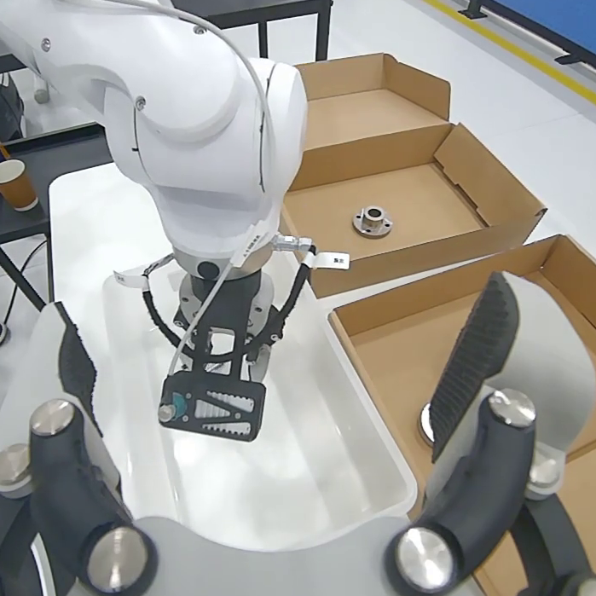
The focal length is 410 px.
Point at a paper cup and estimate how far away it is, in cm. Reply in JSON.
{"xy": [9, 177], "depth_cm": 86.1}
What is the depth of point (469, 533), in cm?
6.0
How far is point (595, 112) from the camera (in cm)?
181.4
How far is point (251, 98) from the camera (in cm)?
21.2
